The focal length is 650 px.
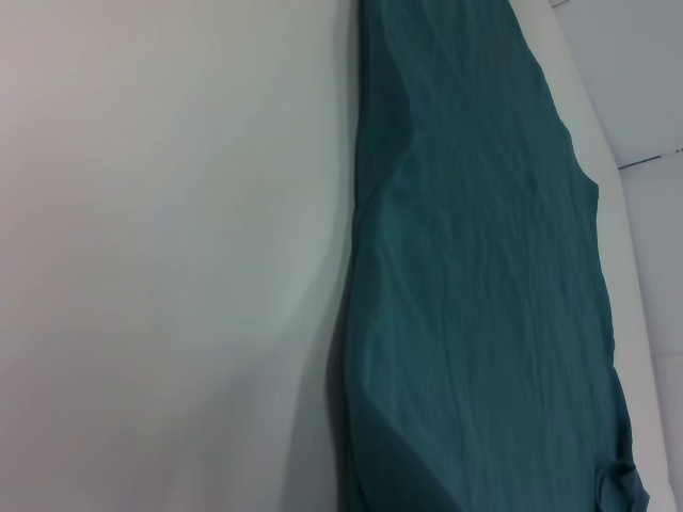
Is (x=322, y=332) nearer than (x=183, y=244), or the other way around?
(x=183, y=244)

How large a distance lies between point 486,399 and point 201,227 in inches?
8.57

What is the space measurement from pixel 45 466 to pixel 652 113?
1.133 m

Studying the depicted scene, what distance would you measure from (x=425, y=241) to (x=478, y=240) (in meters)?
0.095

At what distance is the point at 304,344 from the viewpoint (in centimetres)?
23.1

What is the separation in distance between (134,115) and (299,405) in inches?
4.18

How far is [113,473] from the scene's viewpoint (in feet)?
0.503

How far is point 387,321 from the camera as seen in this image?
10.43 inches

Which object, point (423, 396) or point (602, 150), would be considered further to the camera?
point (602, 150)

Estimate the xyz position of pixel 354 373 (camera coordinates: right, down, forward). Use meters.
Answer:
(0.008, 0.042, 0.238)

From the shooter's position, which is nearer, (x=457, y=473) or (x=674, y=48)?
(x=457, y=473)

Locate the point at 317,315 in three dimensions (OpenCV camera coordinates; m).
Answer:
(-0.006, 0.021, 0.242)

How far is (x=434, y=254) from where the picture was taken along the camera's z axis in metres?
0.340

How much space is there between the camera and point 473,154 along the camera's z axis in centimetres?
45.3

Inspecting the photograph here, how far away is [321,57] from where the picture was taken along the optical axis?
0.298 meters

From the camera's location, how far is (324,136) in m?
0.281

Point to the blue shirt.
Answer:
(481, 268)

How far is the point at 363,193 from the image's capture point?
0.294 m
